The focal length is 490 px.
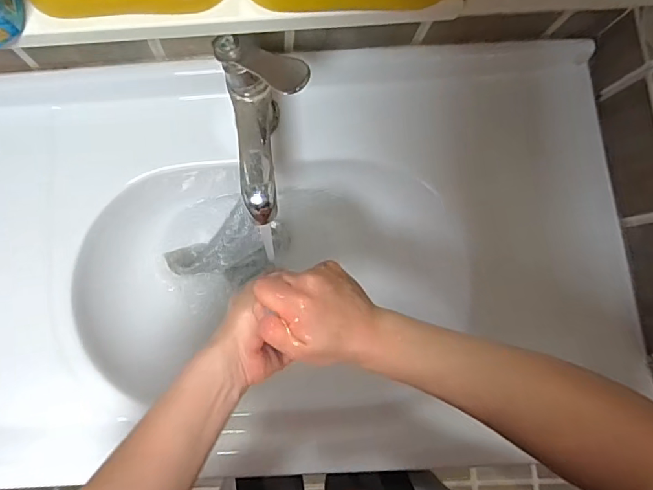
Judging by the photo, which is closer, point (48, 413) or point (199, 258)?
point (48, 413)

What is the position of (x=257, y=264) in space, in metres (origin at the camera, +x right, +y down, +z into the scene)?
(-0.100, 0.025, 0.687)

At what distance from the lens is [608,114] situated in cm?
61.2

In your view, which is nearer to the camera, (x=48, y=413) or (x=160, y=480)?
(x=160, y=480)

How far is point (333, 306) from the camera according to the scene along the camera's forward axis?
1.329 feet

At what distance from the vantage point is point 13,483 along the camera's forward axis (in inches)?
20.45

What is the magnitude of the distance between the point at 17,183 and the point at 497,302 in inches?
23.68

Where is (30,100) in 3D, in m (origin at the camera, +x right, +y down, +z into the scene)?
(-0.368, -0.178, 0.550)

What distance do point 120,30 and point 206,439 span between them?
0.300 meters

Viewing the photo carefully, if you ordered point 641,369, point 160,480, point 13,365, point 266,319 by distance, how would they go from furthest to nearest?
point 641,369 > point 13,365 > point 266,319 > point 160,480

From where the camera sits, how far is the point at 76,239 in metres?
0.573

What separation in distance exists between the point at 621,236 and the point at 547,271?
86 mm

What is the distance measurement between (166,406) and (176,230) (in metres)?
0.362

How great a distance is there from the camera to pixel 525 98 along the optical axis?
2.020 feet

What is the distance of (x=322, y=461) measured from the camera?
59.4 cm

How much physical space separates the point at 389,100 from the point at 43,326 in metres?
0.498

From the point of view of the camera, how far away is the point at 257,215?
1.542ft

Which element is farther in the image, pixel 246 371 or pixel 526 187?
pixel 526 187

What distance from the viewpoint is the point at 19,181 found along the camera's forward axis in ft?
1.823

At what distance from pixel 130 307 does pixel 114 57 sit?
1.041ft

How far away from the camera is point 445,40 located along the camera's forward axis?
22.44 inches

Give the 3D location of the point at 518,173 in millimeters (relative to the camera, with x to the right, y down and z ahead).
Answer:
(225, -89, 619)

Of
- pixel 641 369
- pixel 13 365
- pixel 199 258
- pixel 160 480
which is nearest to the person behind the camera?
pixel 160 480
